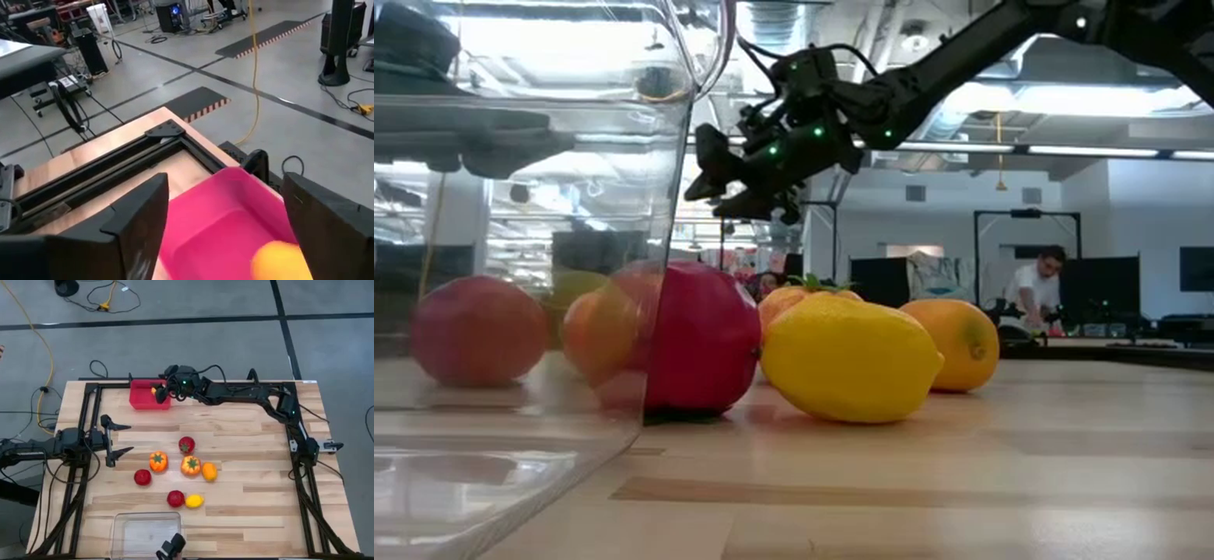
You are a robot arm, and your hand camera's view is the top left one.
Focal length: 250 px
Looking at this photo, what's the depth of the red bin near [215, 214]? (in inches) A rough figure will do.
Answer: About 12 in.
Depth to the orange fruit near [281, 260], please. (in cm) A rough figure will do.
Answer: Approximately 21 cm.
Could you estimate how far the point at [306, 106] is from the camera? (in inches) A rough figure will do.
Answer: Around 77 in.
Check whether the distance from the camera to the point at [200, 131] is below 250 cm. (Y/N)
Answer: Y
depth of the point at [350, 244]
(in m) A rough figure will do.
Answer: The depth is 0.06 m.
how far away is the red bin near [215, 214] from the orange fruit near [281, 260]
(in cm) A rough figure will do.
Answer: It's about 11 cm.
